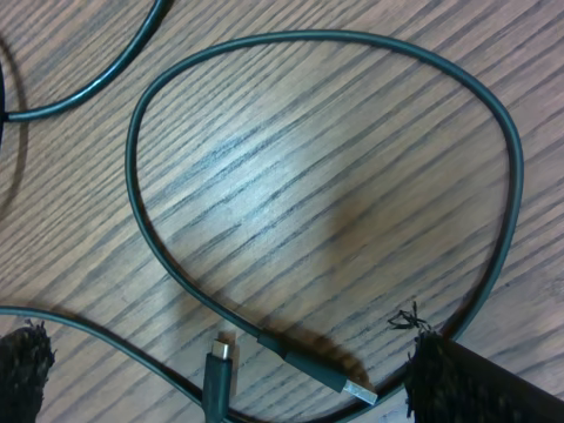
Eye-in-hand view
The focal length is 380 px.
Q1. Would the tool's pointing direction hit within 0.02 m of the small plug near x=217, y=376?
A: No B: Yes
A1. A

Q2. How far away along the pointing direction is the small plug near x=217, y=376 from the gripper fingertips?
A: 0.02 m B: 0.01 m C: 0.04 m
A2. C

